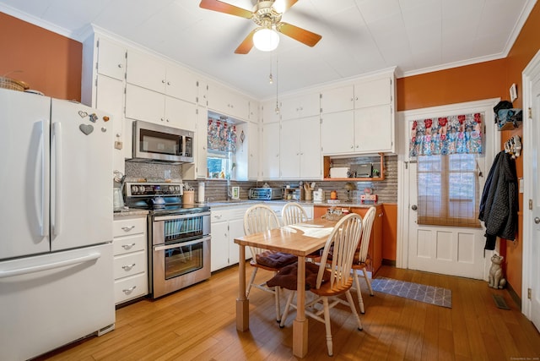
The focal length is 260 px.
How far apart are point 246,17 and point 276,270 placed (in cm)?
208

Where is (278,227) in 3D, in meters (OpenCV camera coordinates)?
(0.08, 0.47, 2.55)

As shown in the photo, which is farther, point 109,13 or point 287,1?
point 109,13

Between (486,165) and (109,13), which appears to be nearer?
(109,13)

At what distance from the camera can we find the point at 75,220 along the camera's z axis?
6.25 ft

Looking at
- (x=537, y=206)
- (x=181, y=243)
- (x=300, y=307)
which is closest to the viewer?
(x=300, y=307)

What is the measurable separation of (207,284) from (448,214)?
3139mm

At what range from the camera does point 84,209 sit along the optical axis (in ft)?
6.42

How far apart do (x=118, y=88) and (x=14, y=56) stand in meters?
0.82

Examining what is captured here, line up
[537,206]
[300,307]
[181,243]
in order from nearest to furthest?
[300,307] → [537,206] → [181,243]

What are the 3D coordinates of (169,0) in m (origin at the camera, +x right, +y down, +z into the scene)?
(-0.85, -1.51, 2.16)

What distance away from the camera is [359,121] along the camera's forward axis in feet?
12.2

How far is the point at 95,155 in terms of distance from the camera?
2016mm

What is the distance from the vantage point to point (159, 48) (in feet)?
9.61

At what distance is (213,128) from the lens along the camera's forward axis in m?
4.16

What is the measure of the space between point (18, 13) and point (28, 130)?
57.5 inches

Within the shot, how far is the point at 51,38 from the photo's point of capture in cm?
252

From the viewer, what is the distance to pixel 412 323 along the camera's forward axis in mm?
2184

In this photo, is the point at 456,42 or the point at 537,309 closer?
the point at 537,309

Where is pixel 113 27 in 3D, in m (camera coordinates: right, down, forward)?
(-1.54, -1.51, 2.53)

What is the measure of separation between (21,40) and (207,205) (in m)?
2.35

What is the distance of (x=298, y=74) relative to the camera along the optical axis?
11.9 ft

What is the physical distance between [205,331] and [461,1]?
346 centimetres
